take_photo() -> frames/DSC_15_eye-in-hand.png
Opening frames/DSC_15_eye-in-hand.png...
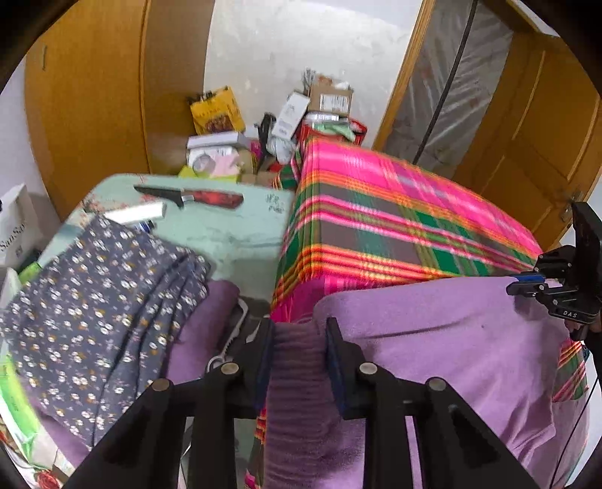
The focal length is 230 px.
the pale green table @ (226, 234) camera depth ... 0.355 meters
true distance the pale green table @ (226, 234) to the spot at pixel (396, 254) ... 0.258 meters
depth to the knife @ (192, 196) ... 0.383 meters
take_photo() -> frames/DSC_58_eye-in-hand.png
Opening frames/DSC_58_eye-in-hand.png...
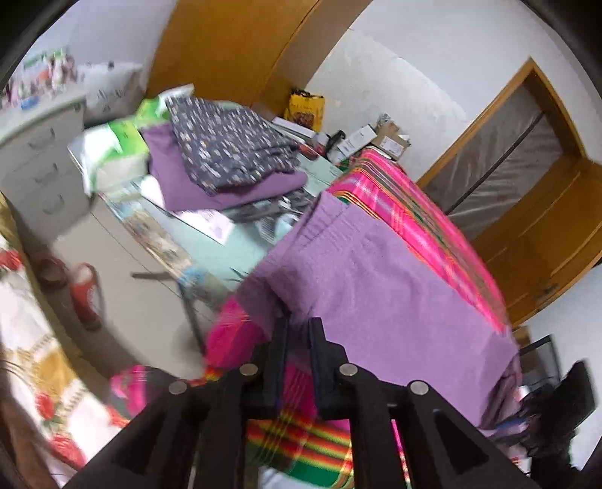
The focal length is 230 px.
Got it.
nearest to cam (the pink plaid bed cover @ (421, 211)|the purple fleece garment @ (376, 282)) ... the purple fleece garment
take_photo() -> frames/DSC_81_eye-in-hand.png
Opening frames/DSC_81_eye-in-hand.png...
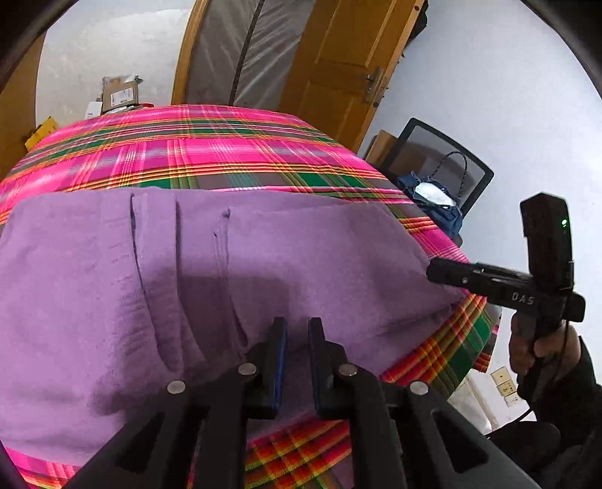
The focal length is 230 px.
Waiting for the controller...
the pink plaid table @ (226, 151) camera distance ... 0.295 meters
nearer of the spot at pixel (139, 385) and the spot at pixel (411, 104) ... the spot at pixel (139, 385)
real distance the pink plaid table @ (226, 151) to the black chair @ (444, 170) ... 0.838 meters
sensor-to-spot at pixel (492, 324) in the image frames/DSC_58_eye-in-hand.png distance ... 0.400 meters
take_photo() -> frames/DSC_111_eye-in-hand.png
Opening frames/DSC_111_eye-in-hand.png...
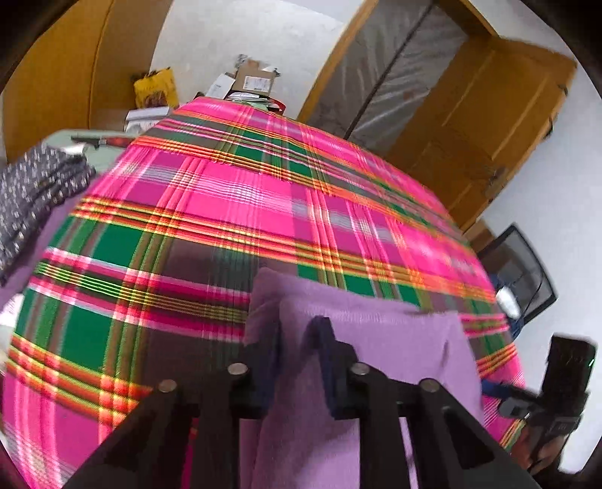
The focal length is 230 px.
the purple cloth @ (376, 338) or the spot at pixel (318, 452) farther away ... the purple cloth @ (376, 338)
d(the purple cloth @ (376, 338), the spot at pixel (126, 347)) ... 0.155 meters
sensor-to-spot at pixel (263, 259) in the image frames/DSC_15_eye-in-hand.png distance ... 0.339 meters
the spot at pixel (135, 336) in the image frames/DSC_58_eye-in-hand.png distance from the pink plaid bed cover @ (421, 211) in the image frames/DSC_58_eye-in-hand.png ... 0.937 meters
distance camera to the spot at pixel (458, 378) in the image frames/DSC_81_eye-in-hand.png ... 0.147 meters
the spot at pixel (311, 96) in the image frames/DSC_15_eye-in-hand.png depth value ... 0.821 meters
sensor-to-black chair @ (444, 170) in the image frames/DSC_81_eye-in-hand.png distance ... 0.728 meters
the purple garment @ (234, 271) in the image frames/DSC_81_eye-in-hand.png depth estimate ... 0.136 meters
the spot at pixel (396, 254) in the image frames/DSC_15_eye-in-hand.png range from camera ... 0.216 meters
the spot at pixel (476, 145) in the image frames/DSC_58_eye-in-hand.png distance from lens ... 1.158 meters
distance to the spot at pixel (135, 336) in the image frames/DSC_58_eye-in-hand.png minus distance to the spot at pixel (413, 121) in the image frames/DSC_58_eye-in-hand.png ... -0.461 meters
